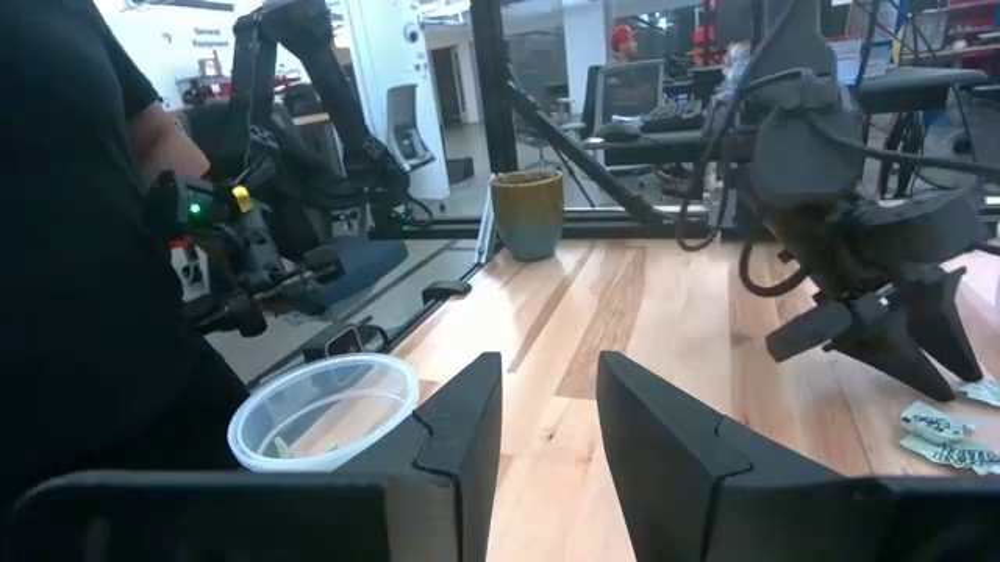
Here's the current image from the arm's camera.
Question: What width must the gripper clear to close on the brown cup? A rough figure will do. Reply in plain English.
Answer: Approximately 9 cm.

Question: Along the viewing direction, how far away is the brown cup? A rough figure will do. Reply in plain English.
Answer: Around 67 cm.

Question: Please estimate the real-world length of the brown cup, taking its longest visible dimension. A rough figure will do. Reply in plain English.
Answer: 13 cm.

